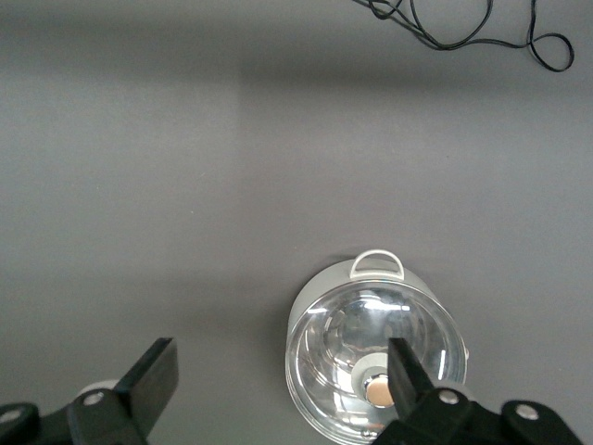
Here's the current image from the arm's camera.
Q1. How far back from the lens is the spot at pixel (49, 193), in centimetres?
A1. approx. 59.5 cm

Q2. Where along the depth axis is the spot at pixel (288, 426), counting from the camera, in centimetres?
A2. approx. 63.1 cm

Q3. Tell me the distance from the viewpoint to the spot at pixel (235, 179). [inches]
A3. approx. 22.9 in

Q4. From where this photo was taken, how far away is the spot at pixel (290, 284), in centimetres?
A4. approx. 60.0 cm

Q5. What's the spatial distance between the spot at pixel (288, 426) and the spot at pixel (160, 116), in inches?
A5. approx. 22.6 in

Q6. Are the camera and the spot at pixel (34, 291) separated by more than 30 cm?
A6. yes

